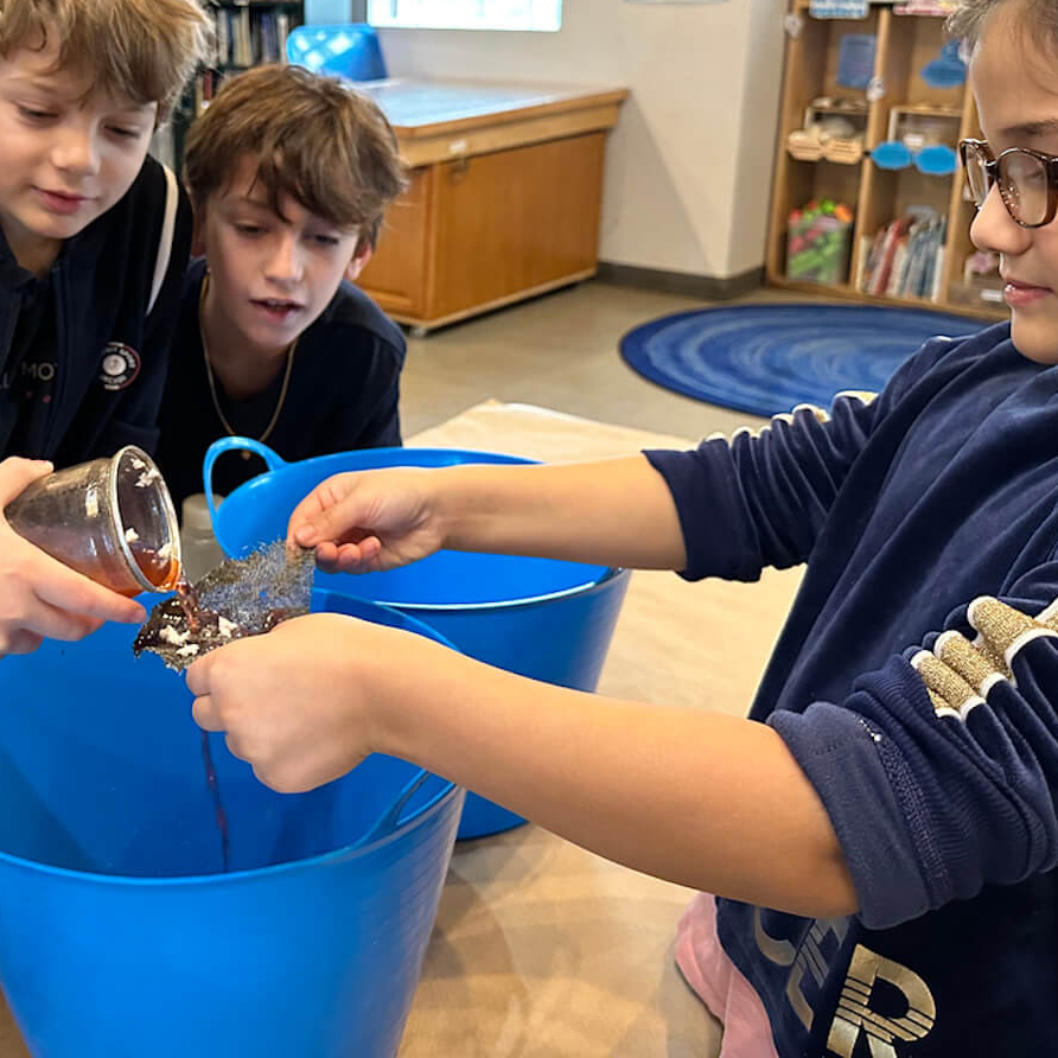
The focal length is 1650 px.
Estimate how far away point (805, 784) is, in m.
0.833
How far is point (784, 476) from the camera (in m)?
1.155
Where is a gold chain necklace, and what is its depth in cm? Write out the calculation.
Location: (216, 390)
Edge pixels: (201, 285), (272, 434)
Size in the image = sqrt((272 - 201)^2 + (434 - 285)^2) = 165 px
Real size ≈ 16.8 cm
Depth = focal length * real size / size in the image = 1650 * 16.8 / 165 = 168.0 cm
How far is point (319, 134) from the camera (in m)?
1.503
